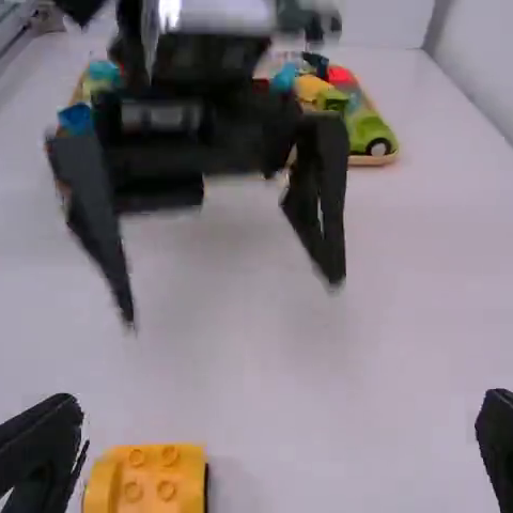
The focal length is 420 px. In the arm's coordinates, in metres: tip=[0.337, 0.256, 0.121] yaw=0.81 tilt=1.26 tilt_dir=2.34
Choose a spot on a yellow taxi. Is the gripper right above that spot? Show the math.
Yellow taxi: at (152, 484)
Where the gripper would land: below the image
Offset right in the image ≈ -0.052 m
Offset up in the image ≈ 0.028 m
Image right, in the arm's axes = (cos(yaw), sin(yaw)) = (cos(0.81), sin(0.81)) = (0.689, 0.724)
Image up, in the arm's axes = (-sin(yaw), cos(yaw)) = (-0.724, 0.689)
Move = offset right · image right + offset up · image up = -0.052 · (0.689, 0.724) + 0.028 · (-0.724, 0.689) = (-0.056, -0.018) m
Target = tip + move = (0.337, 0.256) + (-0.056, -0.018) = (0.281, 0.238) m
Length of the move = √((-0.056)² + (-0.018)²) = 0.059 m
Lined up (within 0.02 m)? 0.059 ≥ 0.02, so no
